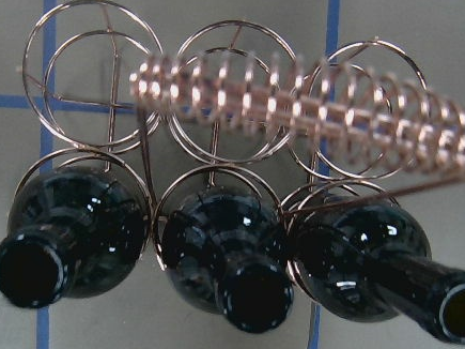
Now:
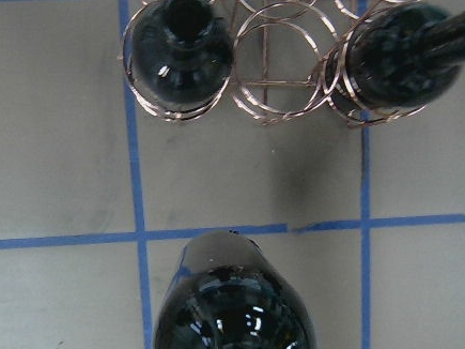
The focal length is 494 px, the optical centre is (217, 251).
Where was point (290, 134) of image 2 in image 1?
hidden
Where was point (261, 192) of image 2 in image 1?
[191, 345]
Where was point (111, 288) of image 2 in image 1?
out of view
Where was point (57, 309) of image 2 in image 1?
out of view
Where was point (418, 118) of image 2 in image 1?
hidden
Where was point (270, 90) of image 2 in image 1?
hidden
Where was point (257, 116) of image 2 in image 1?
hidden
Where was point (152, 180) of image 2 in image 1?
[62, 322]
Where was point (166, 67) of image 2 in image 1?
hidden
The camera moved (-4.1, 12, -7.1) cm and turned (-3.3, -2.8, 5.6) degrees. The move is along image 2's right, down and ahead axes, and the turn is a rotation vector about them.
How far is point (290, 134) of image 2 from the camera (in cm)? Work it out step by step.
Same point in image 1: hidden, so can't triangulate
Depth by eye: about 50.5 cm
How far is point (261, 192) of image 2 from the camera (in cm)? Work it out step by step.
Same point in image 1: (191, 345)
Lens distortion: small
Without the rotation = (191, 345) rotated by (3.3, 2.8, -5.6) degrees = (223, 317)
Disparity in y = 317 - 192 = 125 px
Pixels from centre = 317 - 251 = 66 px
Depth = (focal length * move down - pixels from centre * move ahead) / disparity = (494 * 12 - 66 * (-7.1)) / 125 = (5928 - (-468.6)) / 125 = 6396.6 / 125 = 51.2 cm
